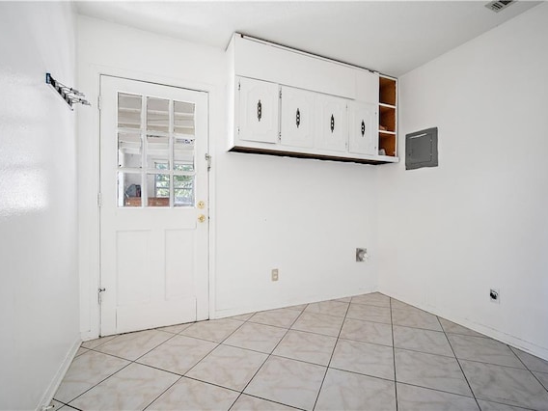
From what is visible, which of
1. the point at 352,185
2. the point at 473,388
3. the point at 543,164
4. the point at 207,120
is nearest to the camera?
the point at 473,388

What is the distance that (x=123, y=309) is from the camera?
2.32 metres

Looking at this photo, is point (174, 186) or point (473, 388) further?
point (174, 186)

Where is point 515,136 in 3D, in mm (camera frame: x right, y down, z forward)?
(1849, -527, 2113)

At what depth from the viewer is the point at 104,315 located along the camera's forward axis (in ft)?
7.48

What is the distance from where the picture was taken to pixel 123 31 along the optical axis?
233 centimetres

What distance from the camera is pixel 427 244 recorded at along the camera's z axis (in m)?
2.80

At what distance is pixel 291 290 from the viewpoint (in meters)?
2.95

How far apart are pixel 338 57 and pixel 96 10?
204cm

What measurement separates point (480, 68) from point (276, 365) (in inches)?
112

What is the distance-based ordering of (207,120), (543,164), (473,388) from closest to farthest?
(473,388) → (543,164) → (207,120)

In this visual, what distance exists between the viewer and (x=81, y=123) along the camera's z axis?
7.26ft

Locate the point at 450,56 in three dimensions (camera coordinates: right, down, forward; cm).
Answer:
(165, -140, 261)

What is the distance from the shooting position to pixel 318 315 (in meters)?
2.70

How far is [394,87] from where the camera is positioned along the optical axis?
317cm

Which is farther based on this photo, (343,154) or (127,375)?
(343,154)

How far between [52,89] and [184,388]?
184 centimetres

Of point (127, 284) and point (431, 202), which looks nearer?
point (127, 284)

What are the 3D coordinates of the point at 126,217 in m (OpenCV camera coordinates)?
(-1.20, 0.10, 2.35)

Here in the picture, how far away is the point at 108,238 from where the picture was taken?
230 centimetres

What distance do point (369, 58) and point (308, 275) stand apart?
2.30 m

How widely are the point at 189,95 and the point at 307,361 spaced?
7.63 feet

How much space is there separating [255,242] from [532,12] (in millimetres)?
2836
